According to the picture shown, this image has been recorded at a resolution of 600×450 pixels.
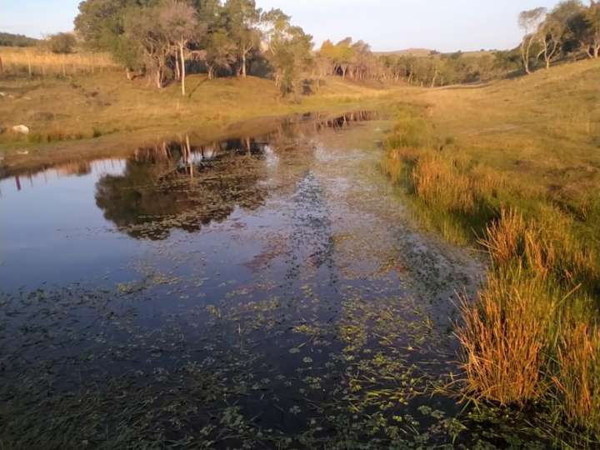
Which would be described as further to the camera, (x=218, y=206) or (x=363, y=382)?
(x=218, y=206)

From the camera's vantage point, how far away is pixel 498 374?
417cm

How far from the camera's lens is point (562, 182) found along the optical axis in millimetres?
10320

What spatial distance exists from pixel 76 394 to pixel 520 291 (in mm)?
4783

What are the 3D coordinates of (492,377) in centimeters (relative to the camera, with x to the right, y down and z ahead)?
(191, 152, 427)

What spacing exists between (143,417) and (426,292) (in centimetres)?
436

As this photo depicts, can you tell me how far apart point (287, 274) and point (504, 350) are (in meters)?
4.08

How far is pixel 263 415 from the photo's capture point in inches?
168

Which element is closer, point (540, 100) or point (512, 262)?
point (512, 262)

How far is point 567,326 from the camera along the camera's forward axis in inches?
170

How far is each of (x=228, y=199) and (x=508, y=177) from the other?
7.68 m

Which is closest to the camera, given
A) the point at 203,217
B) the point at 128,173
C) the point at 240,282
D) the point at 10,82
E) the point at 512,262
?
the point at 512,262

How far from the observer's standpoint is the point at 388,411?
429 cm

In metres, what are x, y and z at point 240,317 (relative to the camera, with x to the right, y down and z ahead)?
(-0.84, 1.32, 6.08)

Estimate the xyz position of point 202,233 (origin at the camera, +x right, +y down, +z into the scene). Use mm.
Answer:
(-2229, 199, 9766)

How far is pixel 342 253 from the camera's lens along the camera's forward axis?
8.36 m

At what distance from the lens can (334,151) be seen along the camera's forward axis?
20062mm

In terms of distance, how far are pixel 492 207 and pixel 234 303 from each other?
235 inches

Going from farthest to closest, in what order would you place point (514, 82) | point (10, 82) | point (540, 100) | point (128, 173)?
point (514, 82), point (10, 82), point (540, 100), point (128, 173)

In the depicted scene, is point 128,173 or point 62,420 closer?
point 62,420

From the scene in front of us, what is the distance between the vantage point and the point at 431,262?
7.83m

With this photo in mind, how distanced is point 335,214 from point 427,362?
20.3ft

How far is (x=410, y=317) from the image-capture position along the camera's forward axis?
5.95 meters
